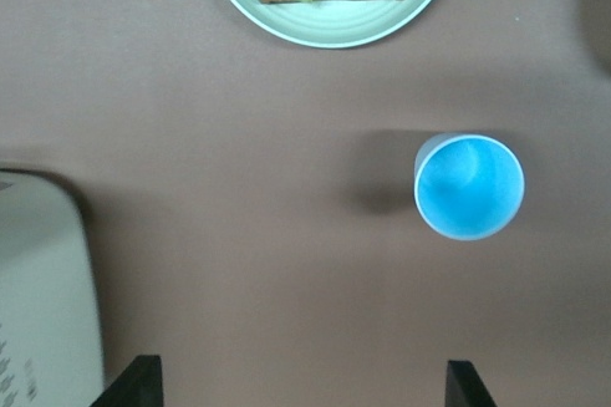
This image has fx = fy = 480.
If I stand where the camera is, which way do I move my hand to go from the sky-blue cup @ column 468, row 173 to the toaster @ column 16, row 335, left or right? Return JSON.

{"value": "left"}

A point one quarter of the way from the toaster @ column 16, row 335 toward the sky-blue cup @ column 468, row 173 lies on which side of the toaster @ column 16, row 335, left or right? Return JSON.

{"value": "right"}

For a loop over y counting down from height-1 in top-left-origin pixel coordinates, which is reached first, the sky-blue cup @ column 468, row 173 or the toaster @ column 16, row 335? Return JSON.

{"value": "the toaster"}

